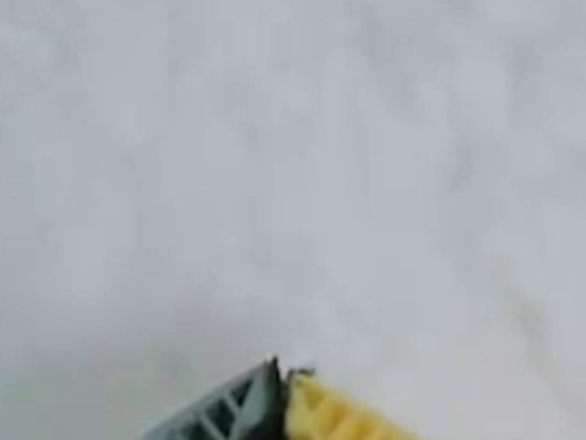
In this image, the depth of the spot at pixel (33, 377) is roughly 14.2 cm.
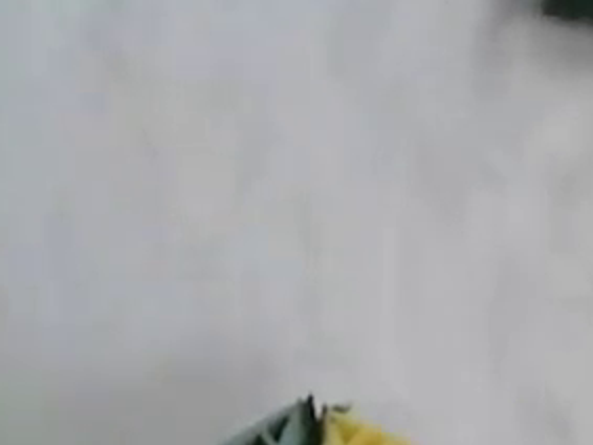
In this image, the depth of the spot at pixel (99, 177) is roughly 15.5 cm.
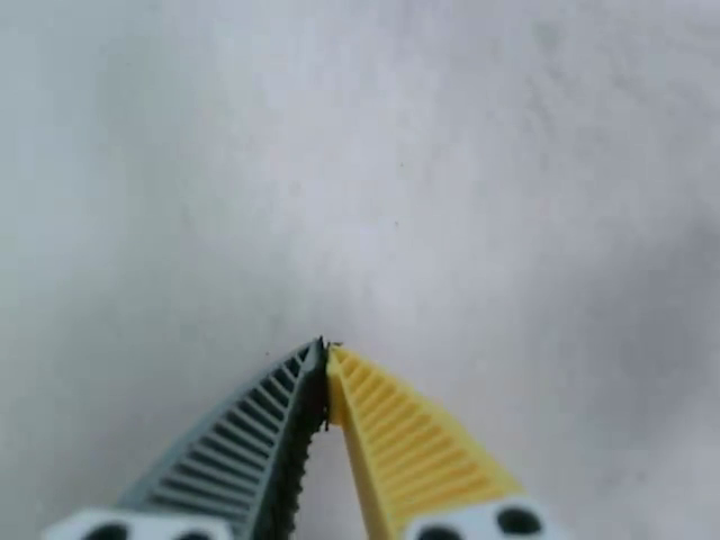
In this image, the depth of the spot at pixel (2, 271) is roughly 14.8 cm.
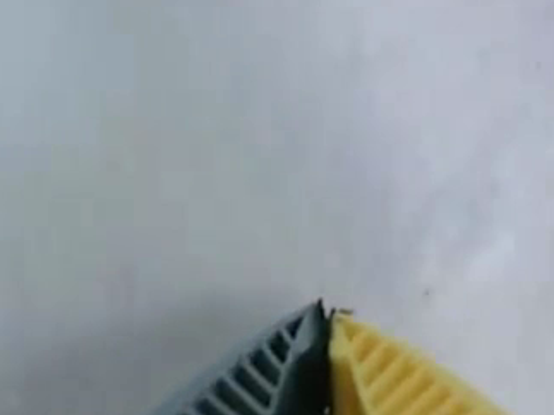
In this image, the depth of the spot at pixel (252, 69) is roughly 14.3 cm.
